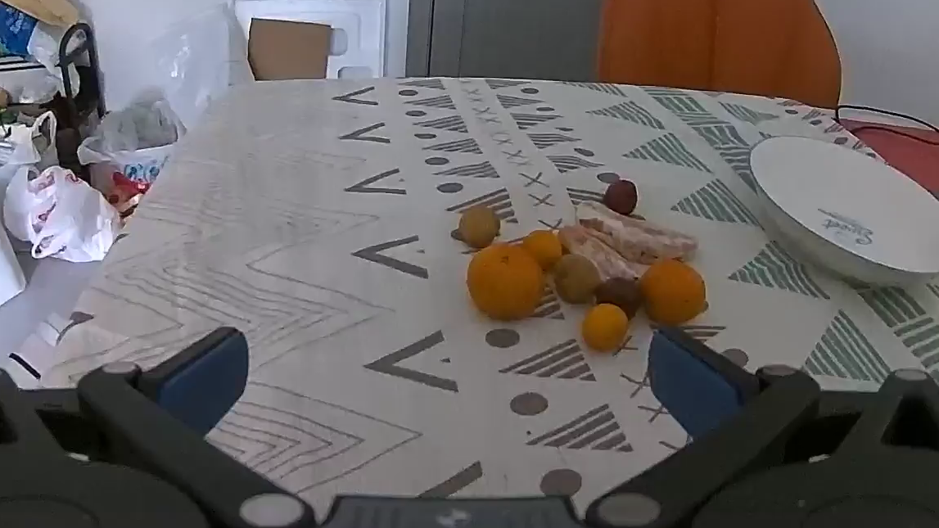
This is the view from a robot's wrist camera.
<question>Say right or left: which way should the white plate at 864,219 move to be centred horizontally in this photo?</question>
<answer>Left.</answer>
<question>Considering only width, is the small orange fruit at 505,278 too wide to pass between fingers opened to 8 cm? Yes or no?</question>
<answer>No.</answer>
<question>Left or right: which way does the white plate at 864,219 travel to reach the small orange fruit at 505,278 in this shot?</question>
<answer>Left.</answer>
